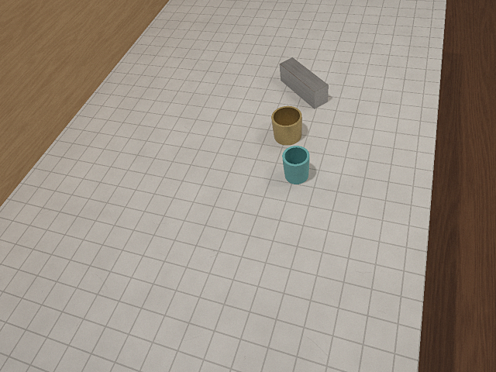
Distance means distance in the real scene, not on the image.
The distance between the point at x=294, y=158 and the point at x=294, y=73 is 221 mm.
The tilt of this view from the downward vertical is 38°.
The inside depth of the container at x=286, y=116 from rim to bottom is 48 mm.
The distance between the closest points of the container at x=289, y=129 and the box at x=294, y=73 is 62 mm.
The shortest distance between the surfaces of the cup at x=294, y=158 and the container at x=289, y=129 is 52 mm.
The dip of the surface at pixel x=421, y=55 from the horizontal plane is 0°.
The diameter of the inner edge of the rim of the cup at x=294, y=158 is 39 mm.
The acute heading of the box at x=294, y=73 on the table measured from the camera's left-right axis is 58°.
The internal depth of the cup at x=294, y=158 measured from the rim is 52 mm.
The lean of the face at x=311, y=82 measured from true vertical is 89°.
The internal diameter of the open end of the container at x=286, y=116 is 50 mm.
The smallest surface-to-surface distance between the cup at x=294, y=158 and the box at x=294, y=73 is 155 mm.
